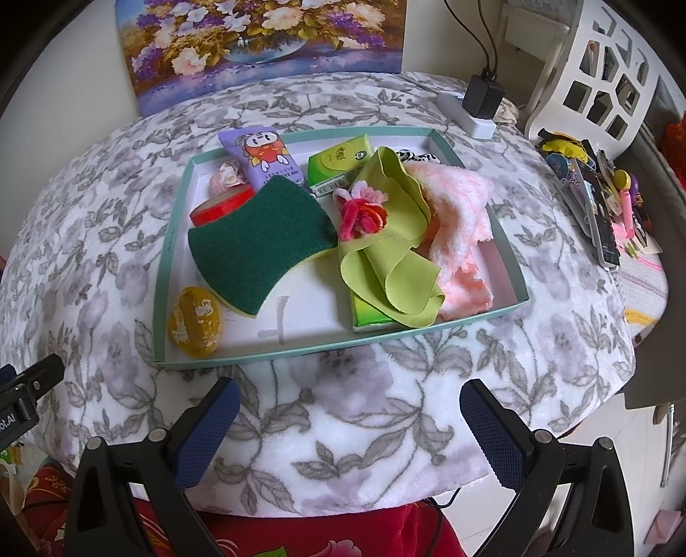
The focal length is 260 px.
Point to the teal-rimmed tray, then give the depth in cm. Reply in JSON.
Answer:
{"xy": [159, 300], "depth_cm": 17.0}

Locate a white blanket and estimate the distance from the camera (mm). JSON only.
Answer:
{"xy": [364, 411], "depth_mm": 172}

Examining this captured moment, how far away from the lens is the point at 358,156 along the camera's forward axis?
20.2 centimetres

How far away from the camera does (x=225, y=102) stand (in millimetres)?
343

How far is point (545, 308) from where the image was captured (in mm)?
208

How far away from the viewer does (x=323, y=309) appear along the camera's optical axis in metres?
0.199

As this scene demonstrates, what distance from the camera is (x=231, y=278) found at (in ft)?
0.518

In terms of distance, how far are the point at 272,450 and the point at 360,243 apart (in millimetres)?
156

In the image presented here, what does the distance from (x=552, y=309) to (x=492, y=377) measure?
109 mm

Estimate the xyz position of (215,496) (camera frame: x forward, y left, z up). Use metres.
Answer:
(0.138, 0.099, -0.146)

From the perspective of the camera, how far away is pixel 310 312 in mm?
198

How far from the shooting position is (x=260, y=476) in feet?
0.488

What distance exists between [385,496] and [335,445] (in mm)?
53

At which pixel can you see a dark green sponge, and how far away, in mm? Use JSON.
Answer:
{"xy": [257, 244], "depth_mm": 167}

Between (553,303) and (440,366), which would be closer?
(440,366)

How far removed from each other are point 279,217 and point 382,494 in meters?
0.208

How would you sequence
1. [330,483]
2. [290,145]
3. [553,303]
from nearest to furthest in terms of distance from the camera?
[330,483] < [553,303] < [290,145]

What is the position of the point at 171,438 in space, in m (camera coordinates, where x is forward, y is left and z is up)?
(0.061, 0.056, -0.043)

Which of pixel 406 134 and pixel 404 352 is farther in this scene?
pixel 406 134

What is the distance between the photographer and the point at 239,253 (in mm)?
161
